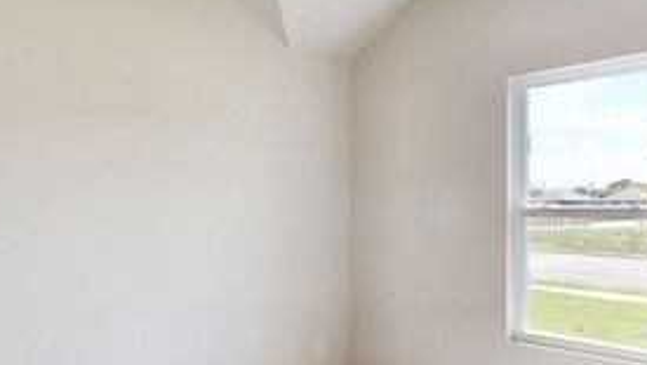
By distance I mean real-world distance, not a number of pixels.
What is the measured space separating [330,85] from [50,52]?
68.0 inches

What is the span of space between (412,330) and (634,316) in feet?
4.31

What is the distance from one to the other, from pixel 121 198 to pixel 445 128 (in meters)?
1.80

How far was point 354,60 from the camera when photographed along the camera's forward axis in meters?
4.30

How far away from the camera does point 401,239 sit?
399cm

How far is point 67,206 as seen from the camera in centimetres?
314

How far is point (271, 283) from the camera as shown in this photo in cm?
393

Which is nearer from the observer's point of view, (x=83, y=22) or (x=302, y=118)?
(x=83, y=22)

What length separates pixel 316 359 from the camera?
4134 mm

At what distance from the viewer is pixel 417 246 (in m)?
3.90

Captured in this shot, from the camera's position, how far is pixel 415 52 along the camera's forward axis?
3927mm

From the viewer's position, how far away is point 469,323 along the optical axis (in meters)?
3.61

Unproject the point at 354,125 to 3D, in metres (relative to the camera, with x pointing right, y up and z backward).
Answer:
(0.20, 0.36, -4.31)

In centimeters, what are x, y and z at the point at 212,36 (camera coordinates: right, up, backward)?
(-60, 79, -367)

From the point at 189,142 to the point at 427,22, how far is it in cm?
153

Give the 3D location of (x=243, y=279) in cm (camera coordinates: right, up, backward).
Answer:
(-46, -56, -379)

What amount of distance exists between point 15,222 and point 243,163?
126 centimetres

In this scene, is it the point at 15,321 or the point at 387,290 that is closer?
the point at 15,321

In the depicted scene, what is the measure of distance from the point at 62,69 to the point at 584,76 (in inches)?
98.3

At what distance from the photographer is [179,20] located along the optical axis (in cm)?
354

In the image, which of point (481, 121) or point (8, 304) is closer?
point (8, 304)
